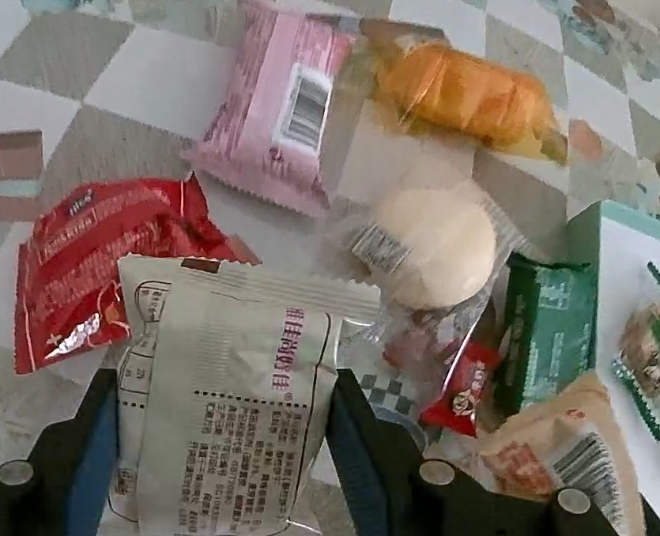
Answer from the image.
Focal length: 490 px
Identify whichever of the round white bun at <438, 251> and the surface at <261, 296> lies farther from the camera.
the round white bun at <438, 251>
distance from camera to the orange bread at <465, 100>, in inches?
8.5 in
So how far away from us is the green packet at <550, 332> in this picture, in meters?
0.195 m
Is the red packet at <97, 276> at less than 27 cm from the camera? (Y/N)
Y
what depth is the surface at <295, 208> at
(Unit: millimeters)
205 mm
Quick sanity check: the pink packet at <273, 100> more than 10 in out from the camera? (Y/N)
N
